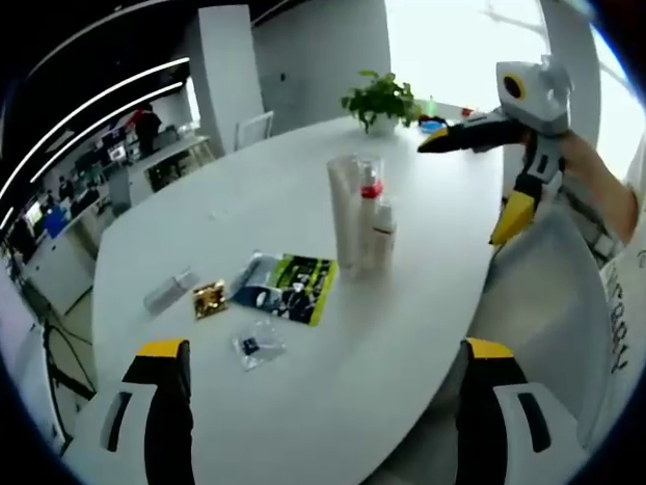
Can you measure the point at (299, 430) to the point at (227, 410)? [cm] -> approx. 9 cm
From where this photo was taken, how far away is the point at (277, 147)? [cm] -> approx. 96 cm
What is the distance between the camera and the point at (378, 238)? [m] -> approx. 0.29 m
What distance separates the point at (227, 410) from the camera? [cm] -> approx. 19 cm
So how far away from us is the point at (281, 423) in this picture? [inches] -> approx. 7 in
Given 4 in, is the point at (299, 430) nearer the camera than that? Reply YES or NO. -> NO
